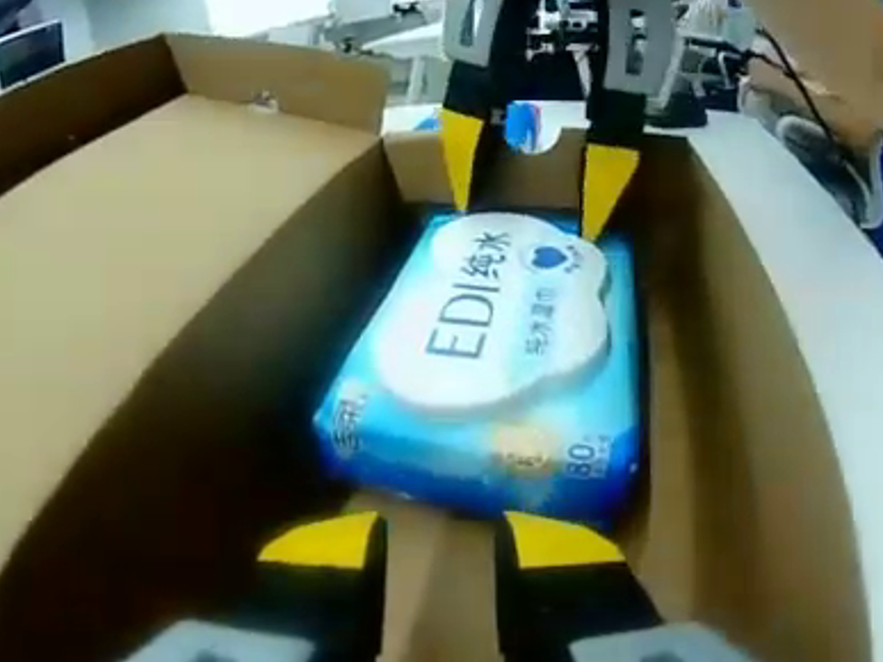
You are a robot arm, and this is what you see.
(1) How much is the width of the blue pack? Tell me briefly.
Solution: Close to 9.5 centimeters.
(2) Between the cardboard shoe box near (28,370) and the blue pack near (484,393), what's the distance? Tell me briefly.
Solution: Roughly 13.4 centimeters.
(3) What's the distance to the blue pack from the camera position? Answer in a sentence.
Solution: That's 13.9 centimeters.
